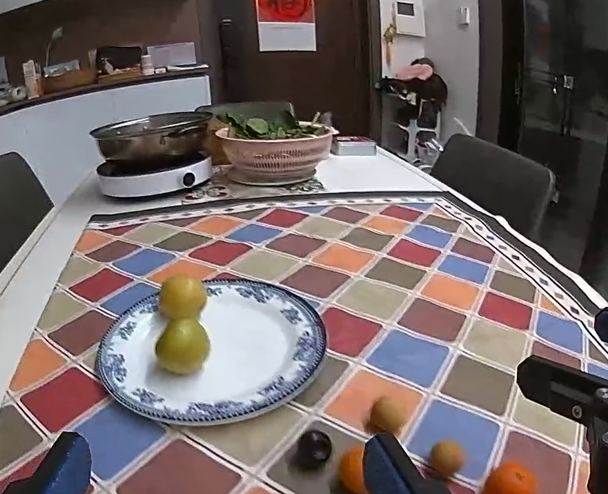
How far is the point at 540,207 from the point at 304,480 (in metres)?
0.699

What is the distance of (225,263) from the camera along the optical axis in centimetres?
54.5

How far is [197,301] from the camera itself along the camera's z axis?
1.337 ft

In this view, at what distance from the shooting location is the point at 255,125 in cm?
93.2

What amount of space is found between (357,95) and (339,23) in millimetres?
454

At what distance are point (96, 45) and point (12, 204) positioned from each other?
1.429m

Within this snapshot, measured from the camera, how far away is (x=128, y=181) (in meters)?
0.758

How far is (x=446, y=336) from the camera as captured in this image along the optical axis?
41.5 centimetres

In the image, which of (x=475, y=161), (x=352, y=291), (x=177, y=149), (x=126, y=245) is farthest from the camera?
(x=475, y=161)

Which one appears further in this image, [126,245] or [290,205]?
[290,205]

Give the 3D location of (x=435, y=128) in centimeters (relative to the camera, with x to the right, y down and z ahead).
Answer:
(71.6, -65.1, 216.4)

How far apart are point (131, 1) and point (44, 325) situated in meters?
1.994

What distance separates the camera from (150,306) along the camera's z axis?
43.0cm

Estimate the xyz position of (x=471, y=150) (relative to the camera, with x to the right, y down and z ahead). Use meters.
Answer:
(0.396, -0.238, 0.934)

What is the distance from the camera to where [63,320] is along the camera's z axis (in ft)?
1.374

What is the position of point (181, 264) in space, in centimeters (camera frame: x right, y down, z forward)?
(-16.1, 2.1, 54.5)

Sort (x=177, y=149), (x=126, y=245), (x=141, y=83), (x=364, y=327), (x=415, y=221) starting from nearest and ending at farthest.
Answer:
(x=364, y=327) < (x=126, y=245) < (x=415, y=221) < (x=177, y=149) < (x=141, y=83)

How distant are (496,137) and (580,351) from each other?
171.8 cm

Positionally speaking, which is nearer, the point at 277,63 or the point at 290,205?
the point at 290,205

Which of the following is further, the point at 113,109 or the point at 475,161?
the point at 113,109

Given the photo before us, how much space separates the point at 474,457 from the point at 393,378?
0.104 meters

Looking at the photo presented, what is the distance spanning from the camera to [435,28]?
206.9cm

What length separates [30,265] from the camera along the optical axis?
0.546 meters
